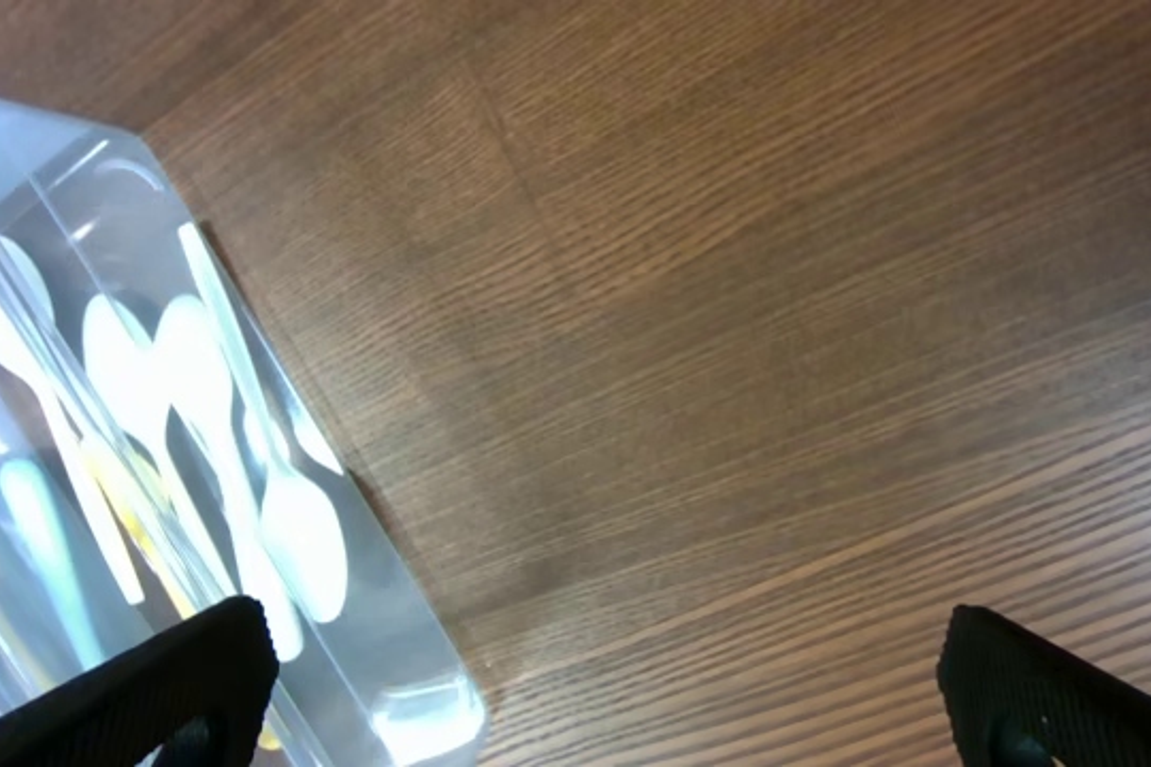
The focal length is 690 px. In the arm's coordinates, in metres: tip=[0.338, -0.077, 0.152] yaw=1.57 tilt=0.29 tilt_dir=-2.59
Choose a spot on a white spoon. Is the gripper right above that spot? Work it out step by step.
White spoon: at (192, 369)
Going straight down, the gripper lands at: (676, 398)
Offset right in the image ≈ -0.199 m
Offset up in the image ≈ 0.004 m
Image right, in the arm's axes = (cos(yaw), sin(yaw)) = (cos(1.57), sin(1.57)) = (0.001, 1.000)
Image up, in the arm's axes = (-sin(yaw), cos(yaw)) = (-1.000, 0.001)
Move = offset right × image right + offset up × image up = -0.199 × (0.001, 1.000) + 0.004 × (-1.000, 0.001) = (-0.004, -0.199) m
Target = tip + move = (0.338, -0.077) + (-0.004, -0.199) = (0.334, -0.276) m
Distance to move = √((-0.004)² + (-0.199)²) = 0.199 m
Lined up (within 0.02 m)? 0.199 ≥ 0.02, so no
